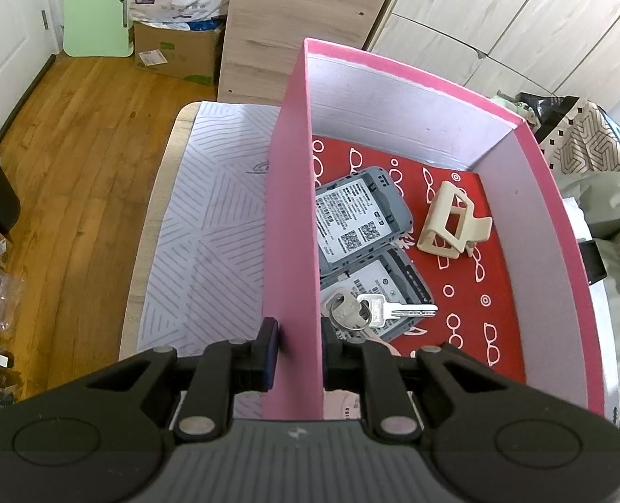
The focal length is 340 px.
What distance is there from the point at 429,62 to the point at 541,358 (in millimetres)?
1070

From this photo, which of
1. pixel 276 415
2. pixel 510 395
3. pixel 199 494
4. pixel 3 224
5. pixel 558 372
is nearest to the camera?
pixel 199 494

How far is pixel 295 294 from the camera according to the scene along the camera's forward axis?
13.3 cm

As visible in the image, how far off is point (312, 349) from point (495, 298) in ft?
0.641

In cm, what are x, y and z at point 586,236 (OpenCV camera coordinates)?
(43.0, -2.2, 39.8)

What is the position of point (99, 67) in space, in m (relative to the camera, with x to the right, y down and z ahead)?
(-0.889, -0.789, 1.096)

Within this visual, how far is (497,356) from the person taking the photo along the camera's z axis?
218mm

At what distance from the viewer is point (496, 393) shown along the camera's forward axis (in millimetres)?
65

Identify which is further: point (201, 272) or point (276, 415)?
point (201, 272)

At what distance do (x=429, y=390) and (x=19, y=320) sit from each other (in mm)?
1049

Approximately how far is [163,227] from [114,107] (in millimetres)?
1169

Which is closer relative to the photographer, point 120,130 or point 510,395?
point 510,395

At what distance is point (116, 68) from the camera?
111.6 centimetres

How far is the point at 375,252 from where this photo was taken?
0.226m

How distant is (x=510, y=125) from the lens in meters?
0.239

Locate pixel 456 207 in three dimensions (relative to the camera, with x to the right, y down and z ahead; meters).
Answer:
(0.111, -0.033, 0.239)

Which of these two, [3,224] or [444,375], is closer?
[444,375]

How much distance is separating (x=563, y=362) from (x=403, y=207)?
0.169 meters

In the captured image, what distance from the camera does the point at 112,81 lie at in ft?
3.557

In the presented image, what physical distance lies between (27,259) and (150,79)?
2.735ft

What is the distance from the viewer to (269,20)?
87.4cm

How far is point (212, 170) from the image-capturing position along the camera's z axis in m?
0.230

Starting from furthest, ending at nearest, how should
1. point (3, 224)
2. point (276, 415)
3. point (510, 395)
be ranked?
1. point (3, 224)
2. point (276, 415)
3. point (510, 395)
